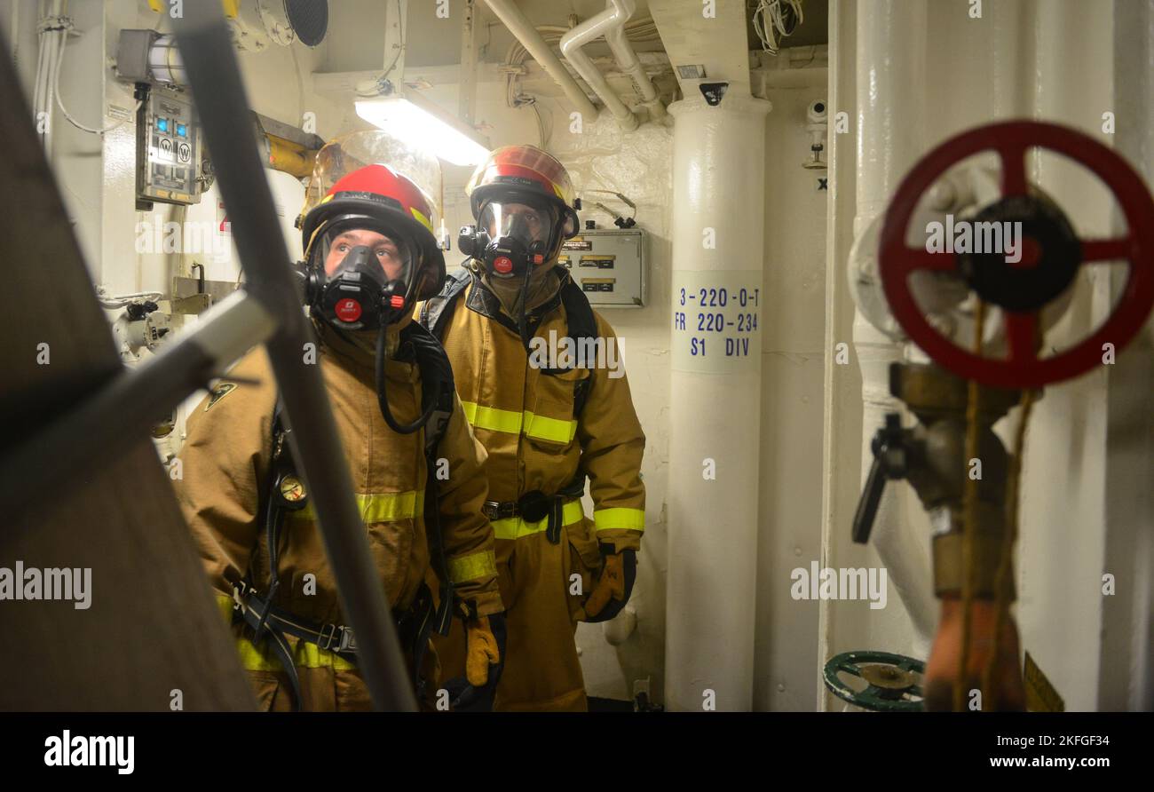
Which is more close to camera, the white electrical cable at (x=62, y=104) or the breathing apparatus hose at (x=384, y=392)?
the breathing apparatus hose
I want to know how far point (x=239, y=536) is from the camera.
roughly 159.1 centimetres
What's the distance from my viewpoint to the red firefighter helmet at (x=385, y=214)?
roughly 178.0 centimetres
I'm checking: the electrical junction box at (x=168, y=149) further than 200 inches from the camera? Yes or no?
no
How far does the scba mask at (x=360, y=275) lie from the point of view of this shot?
roughly 168.2 centimetres
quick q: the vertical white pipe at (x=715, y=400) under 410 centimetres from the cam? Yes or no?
yes
